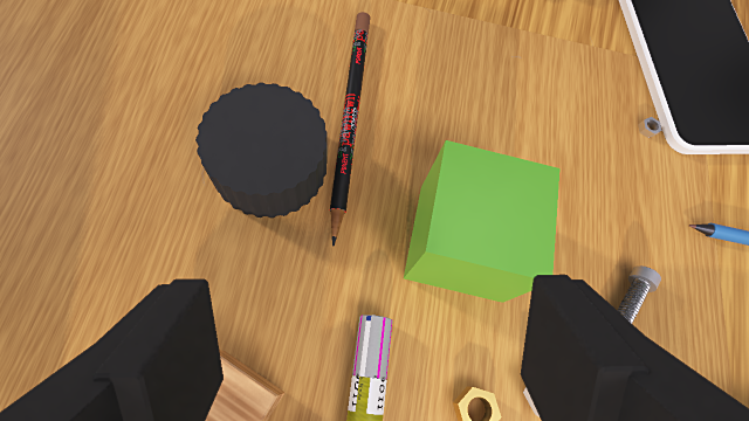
The in-plane displacement between the gripper axis and the nut located at column 652, row 124 amounts to 6.3 inches right and 0.7 inches up.
The distance separating the block located at column 242, row 394 from the fingertips is 3.2 inches.
The axial distance from the jaws to the cap is 4.1 inches.
The TCP must translate sideways to align with the cap, by 1.8 inches left.
The side-to-side move that centers the gripper on the nut located at column 483, row 397 is 1.8 inches right.
To line the gripper up with the battery, it should move 0.0 inches left and 2.4 inches down.
In the gripper frame, the vertical correction needed to align with the nut located at column 483, row 397 is 3.0 inches down.
The displacement from the fingertips to the pen located at column 349, row 124 in the end-effector frame is 0.4 inches left, 0.8 inches up and 5.5 inches forward.
